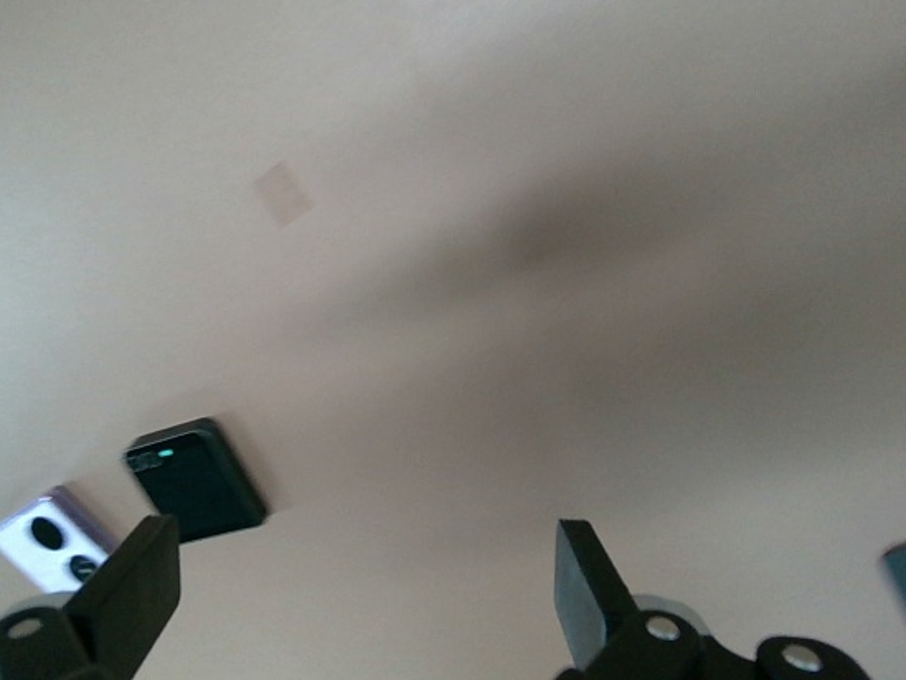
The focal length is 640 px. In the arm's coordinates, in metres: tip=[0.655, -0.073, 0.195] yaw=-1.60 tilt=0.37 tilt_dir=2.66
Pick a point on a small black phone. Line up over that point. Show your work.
Small black phone: pixel (185, 466)
Where the gripper would land: (452, 252)
Offset right in the image ≈ -0.174 m
Offset up in the image ≈ -0.151 m
Image right, in the arm's axes = (cos(yaw), sin(yaw)) = (cos(-1.60), sin(-1.60)) = (-0.029, -1.000)
Image up, in the arm's axes = (-sin(yaw), cos(yaw)) = (1.000, -0.029)
Move = offset right × image right + offset up × image up = -0.174 × (-0.029, -1.000) + (-0.151) × (1.000, -0.029) = (-0.146, 0.178) m
New position = tip + move = (0.655, -0.073) + (-0.146, 0.178) = (0.509, 0.105) m
Distance to move = √((-0.146)² + 0.178²) = 0.230 m
Lined up already (within 0.02 m)? 0.230 ≥ 0.02, so no
